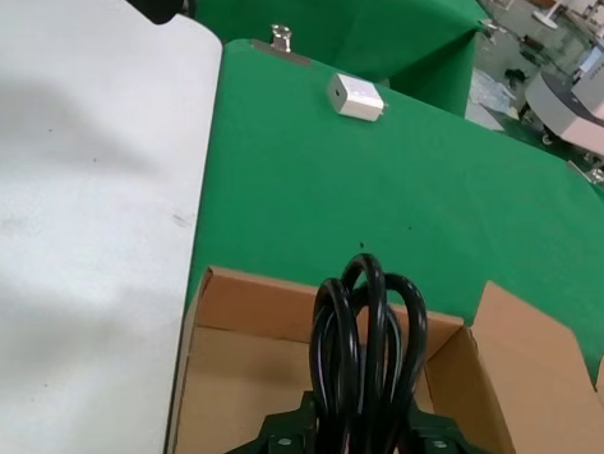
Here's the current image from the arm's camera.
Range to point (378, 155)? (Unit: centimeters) ~54.1 centimeters
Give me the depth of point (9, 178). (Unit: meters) ~0.332 meters
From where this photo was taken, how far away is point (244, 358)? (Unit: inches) ~12.2 inches
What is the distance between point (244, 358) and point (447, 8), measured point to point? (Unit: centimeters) ~101.8 centimeters
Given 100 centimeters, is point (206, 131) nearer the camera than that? Yes
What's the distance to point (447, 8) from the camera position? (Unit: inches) ~42.5 inches
